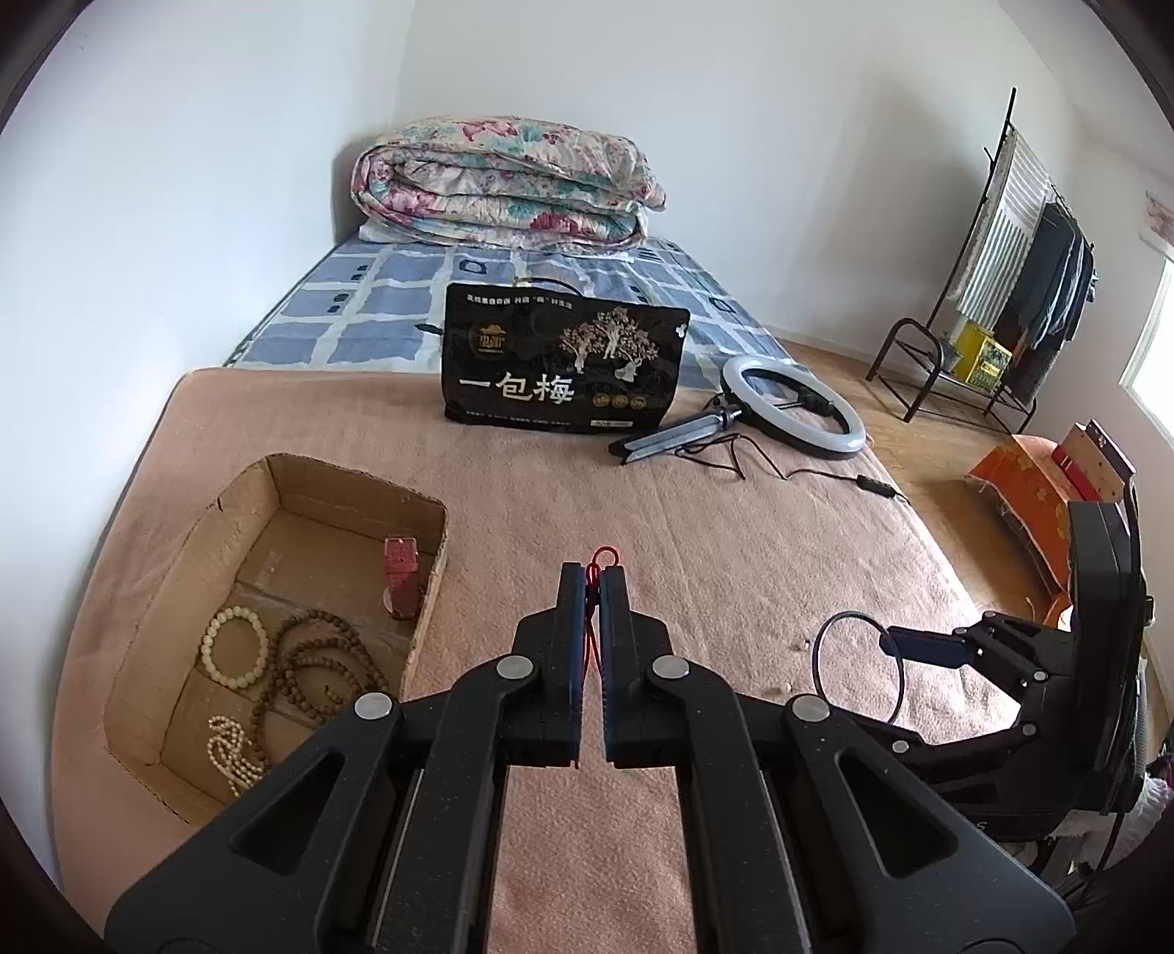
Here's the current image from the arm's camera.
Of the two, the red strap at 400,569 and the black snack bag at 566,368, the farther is the black snack bag.
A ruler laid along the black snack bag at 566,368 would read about 23.8 centimetres.
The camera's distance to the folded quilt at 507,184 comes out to 88.9 centimetres.
